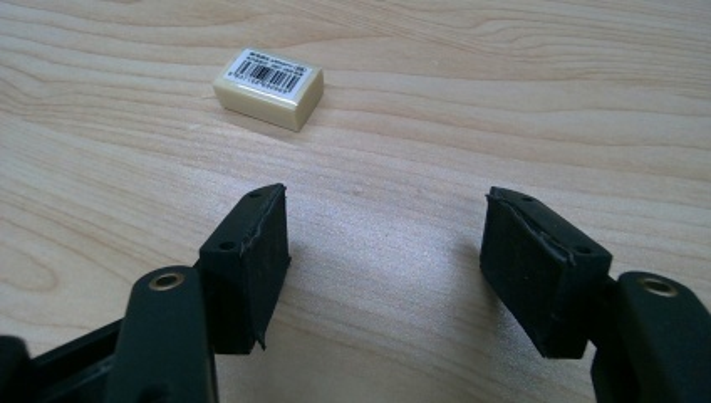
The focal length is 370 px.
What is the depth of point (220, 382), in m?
0.09
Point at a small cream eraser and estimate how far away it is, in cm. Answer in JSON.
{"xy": [267, 86], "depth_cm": 12.3}
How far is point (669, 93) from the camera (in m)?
0.14
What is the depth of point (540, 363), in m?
0.09
